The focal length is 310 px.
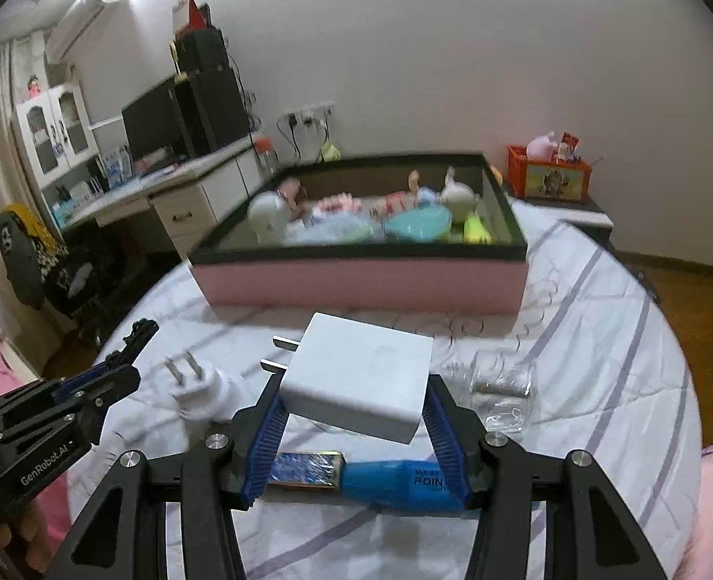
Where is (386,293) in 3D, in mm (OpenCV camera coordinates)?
(22, 3, 222)

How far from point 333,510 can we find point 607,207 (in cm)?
165.0

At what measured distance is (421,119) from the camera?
112.6 centimetres

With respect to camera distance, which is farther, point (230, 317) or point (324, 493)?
point (230, 317)

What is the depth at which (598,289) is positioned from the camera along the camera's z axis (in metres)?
0.201

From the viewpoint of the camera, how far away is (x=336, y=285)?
228 millimetres

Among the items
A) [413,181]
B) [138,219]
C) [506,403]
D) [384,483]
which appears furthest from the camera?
[138,219]

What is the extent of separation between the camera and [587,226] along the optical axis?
862 mm

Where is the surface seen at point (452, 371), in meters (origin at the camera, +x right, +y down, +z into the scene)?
(0.059, 0.049, 0.177)

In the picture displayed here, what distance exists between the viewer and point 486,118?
3.447ft

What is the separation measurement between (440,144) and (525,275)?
46.93 inches

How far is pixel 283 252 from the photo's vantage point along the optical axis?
0.221 metres

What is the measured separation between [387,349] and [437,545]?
9.8cm

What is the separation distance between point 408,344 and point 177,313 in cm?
25.9

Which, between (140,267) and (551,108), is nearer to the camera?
(551,108)

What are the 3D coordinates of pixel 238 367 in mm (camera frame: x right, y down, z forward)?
(-86, 56, 208)

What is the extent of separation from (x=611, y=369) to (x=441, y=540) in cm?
15.0

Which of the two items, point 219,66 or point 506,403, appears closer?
point 506,403

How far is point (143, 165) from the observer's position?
57.54 inches

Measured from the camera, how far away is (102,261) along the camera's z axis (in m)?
1.330

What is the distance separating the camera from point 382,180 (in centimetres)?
39.0

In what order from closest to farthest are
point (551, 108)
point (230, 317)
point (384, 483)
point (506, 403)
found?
point (384, 483)
point (506, 403)
point (230, 317)
point (551, 108)

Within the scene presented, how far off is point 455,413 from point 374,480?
0.068 metres
